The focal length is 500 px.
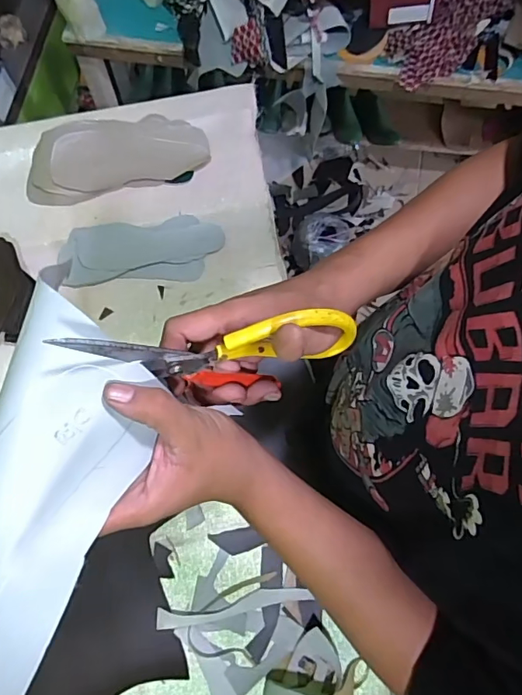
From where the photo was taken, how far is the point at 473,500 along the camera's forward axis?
0.907ft

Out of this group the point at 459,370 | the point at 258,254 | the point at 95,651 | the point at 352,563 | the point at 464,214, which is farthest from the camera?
the point at 258,254

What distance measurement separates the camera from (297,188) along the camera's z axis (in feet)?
5.40

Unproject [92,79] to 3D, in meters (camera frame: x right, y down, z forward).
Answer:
(-0.414, -0.661, 1.232)

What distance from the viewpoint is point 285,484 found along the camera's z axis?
0.35 metres

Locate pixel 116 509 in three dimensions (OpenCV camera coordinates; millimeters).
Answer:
(-85, 96, 297)

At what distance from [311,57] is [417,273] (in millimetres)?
848

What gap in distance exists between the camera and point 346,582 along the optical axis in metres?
0.36

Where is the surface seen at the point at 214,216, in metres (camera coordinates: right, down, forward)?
(-0.081, -0.224, 0.858)

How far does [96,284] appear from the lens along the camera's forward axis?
2.681ft

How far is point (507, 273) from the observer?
290 mm

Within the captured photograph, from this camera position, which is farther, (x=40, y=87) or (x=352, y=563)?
(x=40, y=87)

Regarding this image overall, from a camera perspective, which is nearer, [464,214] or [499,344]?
[499,344]

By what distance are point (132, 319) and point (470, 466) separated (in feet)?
2.06

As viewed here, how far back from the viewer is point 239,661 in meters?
0.68

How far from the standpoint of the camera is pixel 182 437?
1.004ft

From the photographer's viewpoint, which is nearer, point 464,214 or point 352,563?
point 352,563

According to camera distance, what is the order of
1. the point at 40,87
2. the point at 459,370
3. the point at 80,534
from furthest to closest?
the point at 40,87, the point at 459,370, the point at 80,534

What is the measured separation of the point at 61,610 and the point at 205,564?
471mm

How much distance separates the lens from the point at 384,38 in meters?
1.05

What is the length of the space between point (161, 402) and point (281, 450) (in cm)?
46.9

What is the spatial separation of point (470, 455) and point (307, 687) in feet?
1.72

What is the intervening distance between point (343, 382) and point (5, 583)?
303mm
